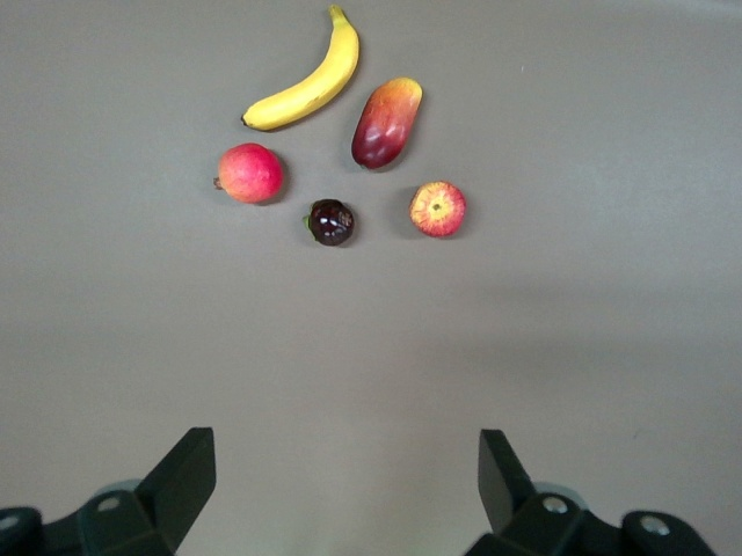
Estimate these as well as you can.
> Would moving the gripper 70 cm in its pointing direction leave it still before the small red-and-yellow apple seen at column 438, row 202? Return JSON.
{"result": false}
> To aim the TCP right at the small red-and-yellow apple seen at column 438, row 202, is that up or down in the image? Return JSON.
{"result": "up"}
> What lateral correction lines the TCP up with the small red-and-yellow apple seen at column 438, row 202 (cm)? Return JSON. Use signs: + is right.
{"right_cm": 8.7}
